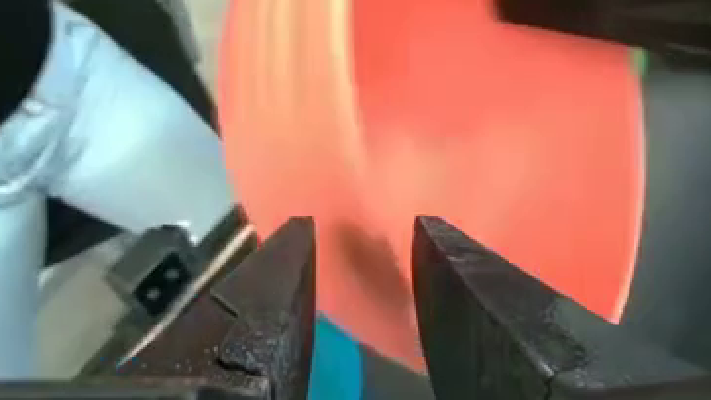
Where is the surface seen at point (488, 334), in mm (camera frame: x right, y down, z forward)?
(15, 15, 77)

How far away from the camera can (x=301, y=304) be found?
0.079 meters

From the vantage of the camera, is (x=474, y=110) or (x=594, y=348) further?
(x=474, y=110)

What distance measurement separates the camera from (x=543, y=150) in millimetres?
224

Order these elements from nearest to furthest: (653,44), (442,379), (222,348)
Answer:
(222,348) → (442,379) → (653,44)

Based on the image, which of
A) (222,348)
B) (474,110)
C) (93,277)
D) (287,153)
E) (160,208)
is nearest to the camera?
(222,348)

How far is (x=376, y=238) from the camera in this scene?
0.382ft

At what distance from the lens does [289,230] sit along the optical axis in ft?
0.321

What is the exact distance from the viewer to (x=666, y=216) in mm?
464

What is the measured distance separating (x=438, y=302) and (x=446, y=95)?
0.460 feet

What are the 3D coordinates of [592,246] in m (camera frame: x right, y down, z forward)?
(0.073, 0.014, 0.205)

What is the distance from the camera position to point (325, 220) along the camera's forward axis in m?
0.124

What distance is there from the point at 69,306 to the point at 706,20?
134.5 cm

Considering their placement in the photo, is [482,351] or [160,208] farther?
[160,208]

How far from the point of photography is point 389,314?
0.126m

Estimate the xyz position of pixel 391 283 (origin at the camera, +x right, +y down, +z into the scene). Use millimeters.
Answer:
(6, 15, 120)

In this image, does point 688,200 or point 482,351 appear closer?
point 482,351

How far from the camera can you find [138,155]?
0.747 metres

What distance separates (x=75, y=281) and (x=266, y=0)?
53.16 inches

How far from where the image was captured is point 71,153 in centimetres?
71.1

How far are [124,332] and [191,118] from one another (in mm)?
431

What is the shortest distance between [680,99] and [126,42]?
71.3 centimetres

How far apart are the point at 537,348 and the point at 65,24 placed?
0.792 meters
